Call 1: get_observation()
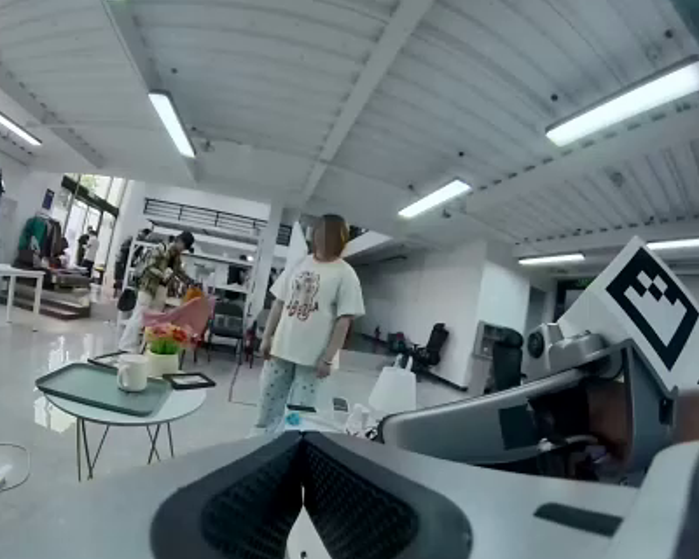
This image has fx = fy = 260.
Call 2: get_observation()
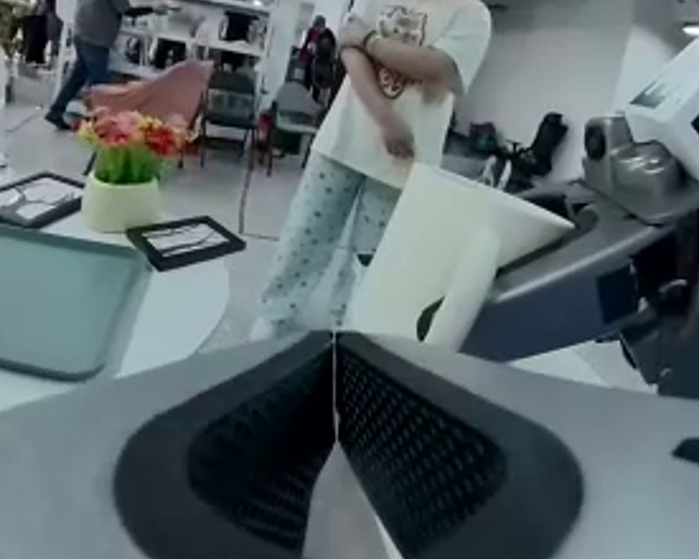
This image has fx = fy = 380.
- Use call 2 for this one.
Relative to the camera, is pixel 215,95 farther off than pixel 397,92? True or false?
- True.
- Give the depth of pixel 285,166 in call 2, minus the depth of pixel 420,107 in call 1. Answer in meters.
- 1.24 m.
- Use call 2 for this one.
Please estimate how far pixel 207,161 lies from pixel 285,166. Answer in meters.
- 0.77 m.
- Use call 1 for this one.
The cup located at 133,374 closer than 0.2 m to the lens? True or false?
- False.
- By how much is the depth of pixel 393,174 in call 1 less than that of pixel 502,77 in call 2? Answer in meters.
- 1.22 m.
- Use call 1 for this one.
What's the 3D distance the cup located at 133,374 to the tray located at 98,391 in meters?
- 0.11 m.
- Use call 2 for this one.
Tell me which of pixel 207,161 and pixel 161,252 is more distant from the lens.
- Pixel 207,161.
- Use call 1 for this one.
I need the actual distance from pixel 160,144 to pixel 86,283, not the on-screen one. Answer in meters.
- 3.01 m.
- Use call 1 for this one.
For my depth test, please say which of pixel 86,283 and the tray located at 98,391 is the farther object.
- Pixel 86,283.
